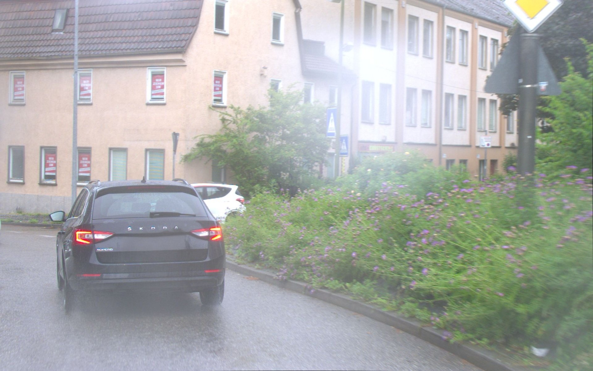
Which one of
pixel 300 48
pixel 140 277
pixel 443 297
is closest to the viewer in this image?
pixel 443 297

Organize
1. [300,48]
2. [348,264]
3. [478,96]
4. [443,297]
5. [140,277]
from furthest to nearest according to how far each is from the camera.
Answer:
[478,96]
[300,48]
[348,264]
[140,277]
[443,297]

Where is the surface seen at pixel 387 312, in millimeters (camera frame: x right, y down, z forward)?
(940, 1322, 10756)

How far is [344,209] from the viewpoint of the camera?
16328 millimetres

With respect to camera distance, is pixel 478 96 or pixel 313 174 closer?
pixel 313 174

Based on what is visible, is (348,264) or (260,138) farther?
(260,138)

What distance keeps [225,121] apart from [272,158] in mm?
2293

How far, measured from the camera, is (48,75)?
42.7m

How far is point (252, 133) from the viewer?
38785mm

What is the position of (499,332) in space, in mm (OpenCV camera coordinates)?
(1643, 1200, 8466)

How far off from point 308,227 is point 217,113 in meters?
24.1

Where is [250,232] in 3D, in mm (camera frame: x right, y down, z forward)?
(-772, 886, 18634)

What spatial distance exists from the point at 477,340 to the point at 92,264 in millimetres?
4087

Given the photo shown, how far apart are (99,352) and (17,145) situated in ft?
119

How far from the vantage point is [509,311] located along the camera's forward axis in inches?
324

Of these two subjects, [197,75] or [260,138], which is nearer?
[197,75]

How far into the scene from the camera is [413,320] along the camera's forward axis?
32.5 feet

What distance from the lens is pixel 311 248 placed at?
48.3 ft

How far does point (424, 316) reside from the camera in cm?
985

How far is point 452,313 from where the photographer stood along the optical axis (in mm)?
8478

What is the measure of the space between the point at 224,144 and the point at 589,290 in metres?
31.6

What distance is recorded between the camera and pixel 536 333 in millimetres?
7830

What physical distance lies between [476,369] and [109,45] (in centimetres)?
3425
